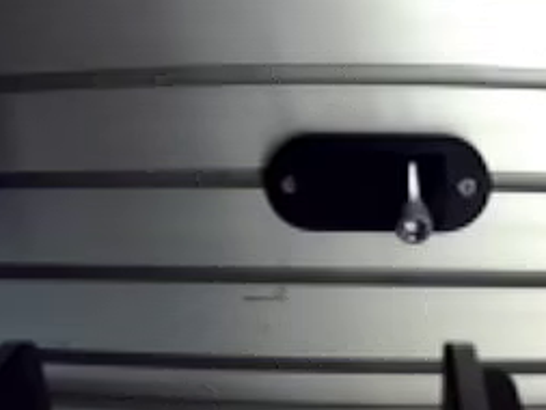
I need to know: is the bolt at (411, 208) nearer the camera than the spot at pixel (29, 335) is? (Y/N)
Y

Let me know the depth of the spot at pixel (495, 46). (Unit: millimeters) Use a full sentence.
From the viewpoint of this photo, the spot at pixel (495, 46) is 361 mm away.

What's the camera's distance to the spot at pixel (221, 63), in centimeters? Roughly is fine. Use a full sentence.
Looking through the camera, the spot at pixel (221, 63) is about 38 cm away.

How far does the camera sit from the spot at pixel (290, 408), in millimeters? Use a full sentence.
Relative to the camera, the spot at pixel (290, 408) sits at a depth of 430 mm.

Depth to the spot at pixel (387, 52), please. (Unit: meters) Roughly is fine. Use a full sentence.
Seen from the camera, the spot at pixel (387, 52) lies at a depth of 0.37 m.

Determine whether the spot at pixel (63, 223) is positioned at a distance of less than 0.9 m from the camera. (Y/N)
Y

